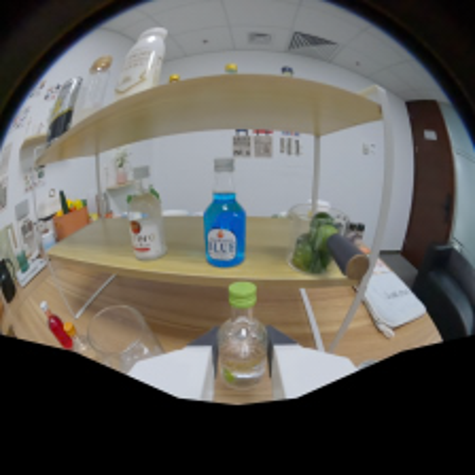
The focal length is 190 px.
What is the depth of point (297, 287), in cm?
15.9
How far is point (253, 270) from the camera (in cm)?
17.1
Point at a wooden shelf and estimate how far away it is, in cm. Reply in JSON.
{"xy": [181, 264], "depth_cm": 17.9}
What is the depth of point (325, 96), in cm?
10.0
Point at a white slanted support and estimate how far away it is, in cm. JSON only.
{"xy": [355, 308], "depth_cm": 16.2}
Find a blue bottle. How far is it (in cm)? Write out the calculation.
Position in the image: (223, 227)
Opposite edges: (224, 160), (224, 266)
Size in the image = 266 - 160 = 106 px
Real size: about 9.6 cm
Distance = focal length * real size / size in the image = 190 * 9.6 / 106 = 17.2 cm
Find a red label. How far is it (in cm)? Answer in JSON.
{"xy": [145, 223], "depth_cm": 16.5}
